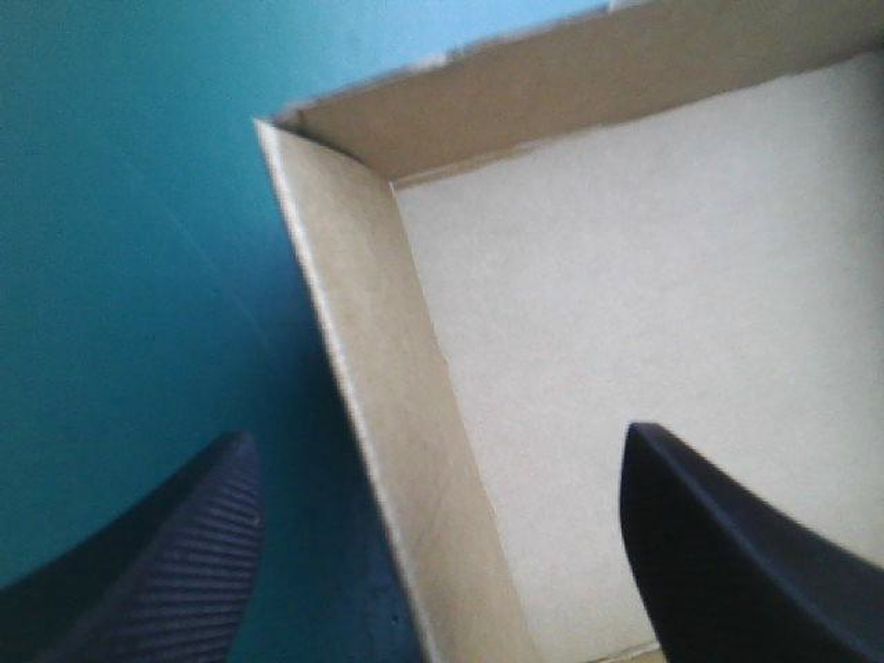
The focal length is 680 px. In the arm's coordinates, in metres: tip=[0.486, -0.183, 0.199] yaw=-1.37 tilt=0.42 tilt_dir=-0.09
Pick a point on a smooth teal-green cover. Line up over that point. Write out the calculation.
Smooth teal-green cover: at (158, 328)
Where the gripper would land: (397, 403)
Error right in the image ≈ -0.080 m
Error up in the image ≈ 0.029 m
Image right, in the arm's axes = (cos(yaw), sin(yaw)) = (cos(-1.37), sin(-1.37)) = (0.199, -0.980)
Image up, in the arm's axes = (-sin(yaw), cos(yaw)) = (0.980, 0.199)
Move = error right × image right + error up × image up = -0.080 × (0.199, -0.980) + 0.029 × (0.980, 0.199) = (0.013, 0.084) m
Target = tip + move = (0.486, -0.183) + (0.013, 0.084) = (0.499, -0.099) m
Length of the move = √(0.013² + 0.084²) = 0.085 m
Lined up before the move (within 0.02 m)? 0.085 ≥ 0.02, so no
